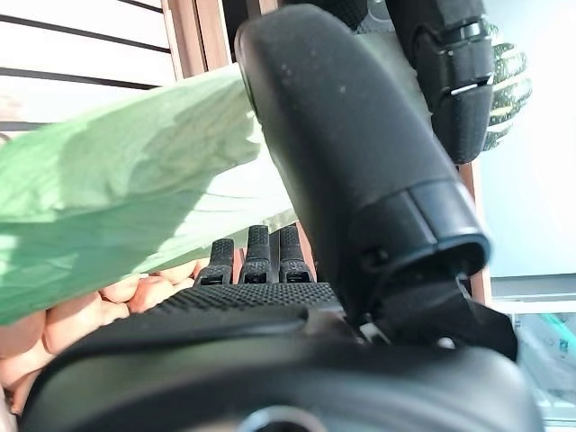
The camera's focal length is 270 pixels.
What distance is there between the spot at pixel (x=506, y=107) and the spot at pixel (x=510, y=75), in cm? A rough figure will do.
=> 5 cm
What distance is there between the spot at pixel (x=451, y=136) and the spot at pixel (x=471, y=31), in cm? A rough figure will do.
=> 5 cm
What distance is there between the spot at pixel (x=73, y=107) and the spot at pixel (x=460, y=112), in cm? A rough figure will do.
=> 48 cm
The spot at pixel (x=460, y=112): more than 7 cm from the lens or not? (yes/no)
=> yes
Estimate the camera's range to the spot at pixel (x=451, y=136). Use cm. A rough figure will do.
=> 14 cm
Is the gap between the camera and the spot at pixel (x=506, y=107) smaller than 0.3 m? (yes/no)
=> no
